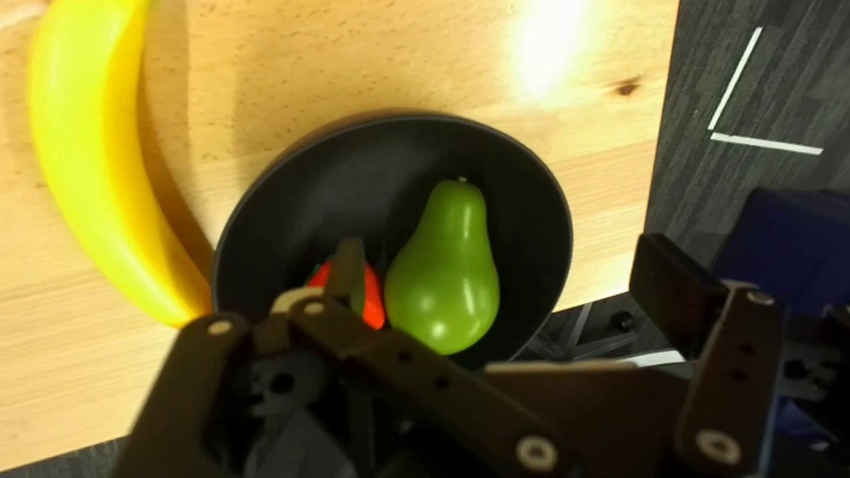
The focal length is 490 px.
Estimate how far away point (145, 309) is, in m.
0.26
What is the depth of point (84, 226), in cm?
22.7
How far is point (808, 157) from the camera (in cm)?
138.0
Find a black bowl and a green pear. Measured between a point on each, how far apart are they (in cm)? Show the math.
Black bowl: at (343, 188), depth: about 28.6 cm
Green pear: at (441, 287), depth: about 28.2 cm
Gap across the image: about 8.1 cm
Depth gap = 28.6 - 28.2 = 0.4 cm
Straight-line distance = sqrt(gap across the image^2 + depth gap^2) = sqrt(8.1^2 + 0.4^2) = 8.1 cm
